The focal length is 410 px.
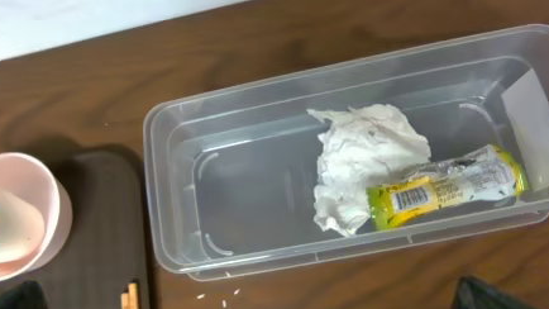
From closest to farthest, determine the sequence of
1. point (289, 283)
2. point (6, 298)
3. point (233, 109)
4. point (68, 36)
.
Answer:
point (6, 298) < point (233, 109) < point (289, 283) < point (68, 36)

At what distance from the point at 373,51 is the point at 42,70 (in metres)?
0.375

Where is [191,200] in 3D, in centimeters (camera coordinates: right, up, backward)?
(-8.1, -4.5, -39.5)

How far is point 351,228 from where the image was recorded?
0.369 meters

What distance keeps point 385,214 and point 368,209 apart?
0.81 inches

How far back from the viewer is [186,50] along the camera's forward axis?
1.492 feet

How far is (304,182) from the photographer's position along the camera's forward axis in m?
0.394

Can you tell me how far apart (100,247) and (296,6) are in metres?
0.329

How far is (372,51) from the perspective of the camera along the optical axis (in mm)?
437

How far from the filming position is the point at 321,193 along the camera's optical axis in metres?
0.379

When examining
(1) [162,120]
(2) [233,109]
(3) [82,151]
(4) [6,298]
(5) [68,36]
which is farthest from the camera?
(5) [68,36]

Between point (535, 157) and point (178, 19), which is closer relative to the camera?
point (535, 157)

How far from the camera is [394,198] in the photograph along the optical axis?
1.135ft

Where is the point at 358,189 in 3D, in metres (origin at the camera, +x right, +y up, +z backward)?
(0.074, -0.031, -0.371)

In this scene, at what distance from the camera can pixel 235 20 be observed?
0.462m

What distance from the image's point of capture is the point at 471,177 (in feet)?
1.175

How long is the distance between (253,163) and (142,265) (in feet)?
0.473

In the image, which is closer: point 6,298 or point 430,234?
point 6,298

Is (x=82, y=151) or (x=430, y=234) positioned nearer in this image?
(x=430, y=234)

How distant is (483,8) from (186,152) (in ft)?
1.112

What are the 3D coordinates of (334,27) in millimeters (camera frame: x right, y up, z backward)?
(63, 136, -450)

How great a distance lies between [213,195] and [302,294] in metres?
0.124

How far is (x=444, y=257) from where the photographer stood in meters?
0.369
